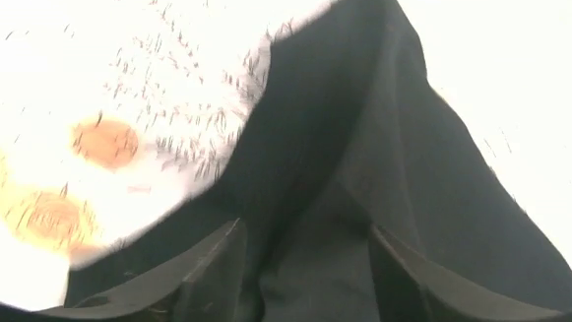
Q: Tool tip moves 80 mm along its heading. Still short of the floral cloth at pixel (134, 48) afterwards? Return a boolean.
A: false
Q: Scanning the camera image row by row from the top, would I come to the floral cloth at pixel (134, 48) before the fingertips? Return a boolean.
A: true
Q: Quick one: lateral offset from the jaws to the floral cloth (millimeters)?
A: 59 mm left
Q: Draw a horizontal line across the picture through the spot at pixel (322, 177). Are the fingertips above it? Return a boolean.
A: false
